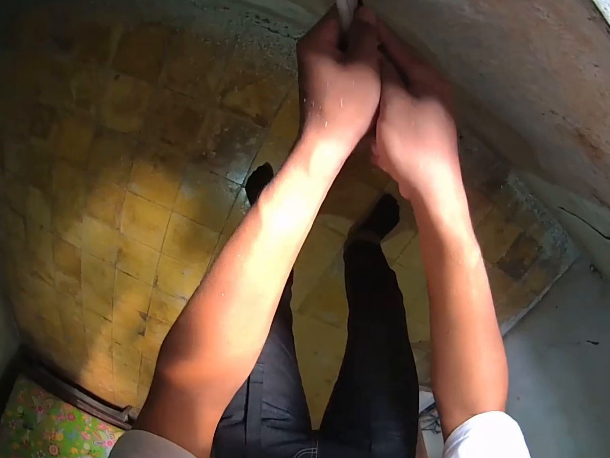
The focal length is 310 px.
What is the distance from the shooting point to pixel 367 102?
20.0 cm

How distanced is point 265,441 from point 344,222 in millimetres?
806

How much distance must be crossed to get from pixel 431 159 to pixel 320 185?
0.08 m

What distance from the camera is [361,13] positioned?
7.82 inches

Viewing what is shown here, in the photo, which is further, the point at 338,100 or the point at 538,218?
the point at 538,218

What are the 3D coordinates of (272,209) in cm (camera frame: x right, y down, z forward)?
(-2.3, -1.4, 22.0)

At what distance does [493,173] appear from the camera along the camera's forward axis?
91.4 cm

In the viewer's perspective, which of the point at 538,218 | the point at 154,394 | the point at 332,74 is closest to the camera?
the point at 332,74

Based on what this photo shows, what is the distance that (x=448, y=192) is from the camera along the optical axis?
0.634ft

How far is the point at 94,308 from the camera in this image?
1282 millimetres

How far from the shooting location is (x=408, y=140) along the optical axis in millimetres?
189

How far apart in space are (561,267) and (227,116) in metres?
1.55

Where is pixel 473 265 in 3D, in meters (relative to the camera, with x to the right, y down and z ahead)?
(0.126, 0.024, 0.205)

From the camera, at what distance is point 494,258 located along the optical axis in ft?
3.55

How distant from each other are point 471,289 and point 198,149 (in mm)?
910

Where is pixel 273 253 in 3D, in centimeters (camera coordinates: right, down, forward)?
(-2.4, 1.8, 22.7)

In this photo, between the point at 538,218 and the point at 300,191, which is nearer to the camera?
the point at 300,191

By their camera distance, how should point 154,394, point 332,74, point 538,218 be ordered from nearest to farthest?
1. point 332,74
2. point 154,394
3. point 538,218

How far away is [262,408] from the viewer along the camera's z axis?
441mm

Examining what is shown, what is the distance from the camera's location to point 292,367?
1.859ft

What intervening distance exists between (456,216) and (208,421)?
0.849 feet

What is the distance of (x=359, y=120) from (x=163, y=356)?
0.798ft
